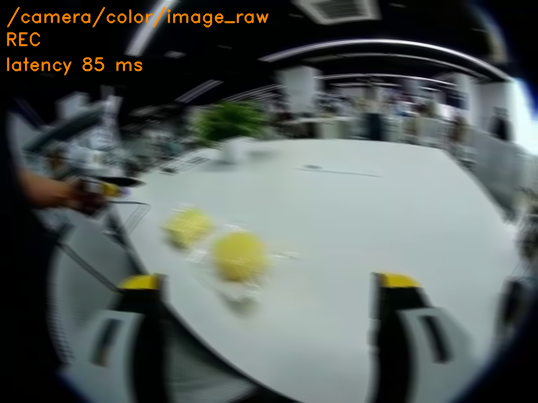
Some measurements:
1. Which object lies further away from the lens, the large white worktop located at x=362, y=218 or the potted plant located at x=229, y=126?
the potted plant
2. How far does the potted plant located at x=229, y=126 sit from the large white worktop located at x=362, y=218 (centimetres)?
about 72.2 centimeters
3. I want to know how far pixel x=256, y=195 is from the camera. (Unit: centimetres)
about 50.2 centimeters
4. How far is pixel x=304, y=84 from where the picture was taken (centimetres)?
about 445.9 centimeters
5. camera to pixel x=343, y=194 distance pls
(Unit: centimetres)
about 41.6 centimeters
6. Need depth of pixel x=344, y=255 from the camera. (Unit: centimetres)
about 24.6 centimeters
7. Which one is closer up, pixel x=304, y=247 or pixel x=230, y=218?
pixel x=304, y=247
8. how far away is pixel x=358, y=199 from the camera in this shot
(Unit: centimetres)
about 38.2 centimeters
